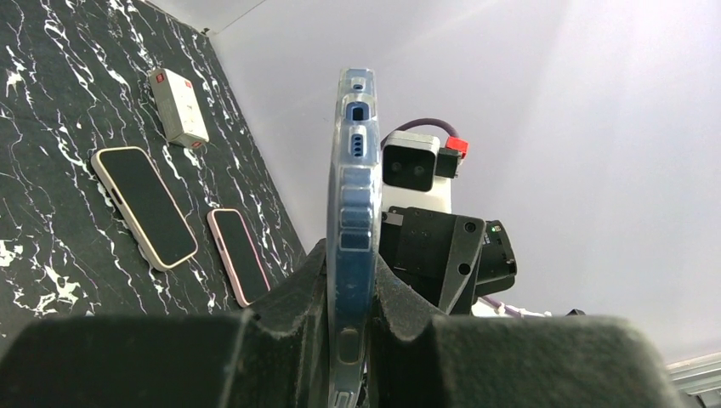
Checking the spot at pixel [486, 181] against the spot at pixel [122, 308], the one with less depth is the spot at pixel [122, 308].
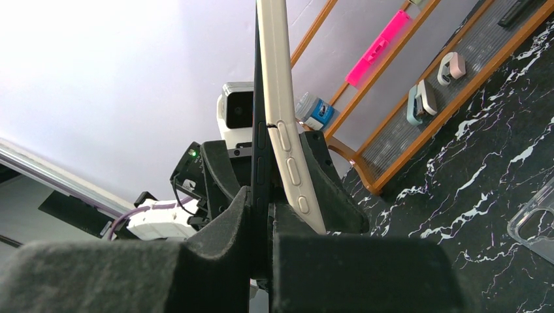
Checking the spot at pixel [157, 94] against the spot at pixel [188, 170], the one with less depth is the spot at pixel [188, 170].
